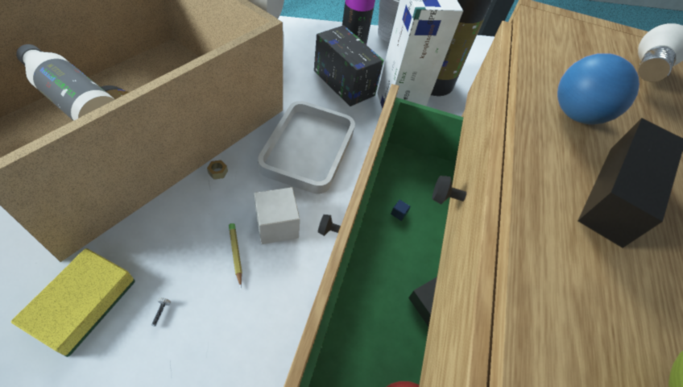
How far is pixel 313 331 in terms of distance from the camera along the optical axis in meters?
0.359

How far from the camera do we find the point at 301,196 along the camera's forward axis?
59.9 cm

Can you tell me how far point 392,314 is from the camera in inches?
19.25

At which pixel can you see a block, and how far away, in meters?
(400,210), 0.559 meters

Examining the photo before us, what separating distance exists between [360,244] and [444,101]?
1.247ft

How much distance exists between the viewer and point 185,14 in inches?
27.34

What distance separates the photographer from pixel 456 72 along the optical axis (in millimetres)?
738

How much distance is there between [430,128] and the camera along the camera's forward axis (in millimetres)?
610

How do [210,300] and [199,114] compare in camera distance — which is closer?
[210,300]

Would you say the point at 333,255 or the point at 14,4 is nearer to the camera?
the point at 333,255

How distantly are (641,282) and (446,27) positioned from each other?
0.447 meters

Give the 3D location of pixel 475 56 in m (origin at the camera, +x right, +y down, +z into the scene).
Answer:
(0.297, -0.302, 0.869)

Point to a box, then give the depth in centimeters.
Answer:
[347, 64], 67.4 centimeters

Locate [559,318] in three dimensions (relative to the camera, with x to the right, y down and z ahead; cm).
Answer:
(13.0, 7.5, 23.5)

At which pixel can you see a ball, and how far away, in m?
(598, 89), 0.302 m

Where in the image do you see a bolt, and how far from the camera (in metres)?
(160, 310), 0.469 metres

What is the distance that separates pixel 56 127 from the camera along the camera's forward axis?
61.5 cm

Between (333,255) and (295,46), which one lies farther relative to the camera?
(295,46)

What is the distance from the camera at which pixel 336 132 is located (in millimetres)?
681

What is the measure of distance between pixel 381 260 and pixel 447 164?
0.217m

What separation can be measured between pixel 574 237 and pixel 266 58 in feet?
1.550
